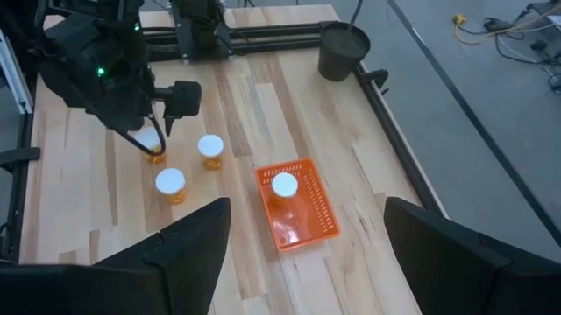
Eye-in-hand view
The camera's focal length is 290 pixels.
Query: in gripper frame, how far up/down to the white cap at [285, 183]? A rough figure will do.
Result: down: 16 cm
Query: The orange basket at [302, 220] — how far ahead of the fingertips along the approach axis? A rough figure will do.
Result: 37 cm
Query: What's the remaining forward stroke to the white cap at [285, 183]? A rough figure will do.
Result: 35 cm
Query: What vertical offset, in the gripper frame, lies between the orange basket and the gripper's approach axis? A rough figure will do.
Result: down: 24 cm
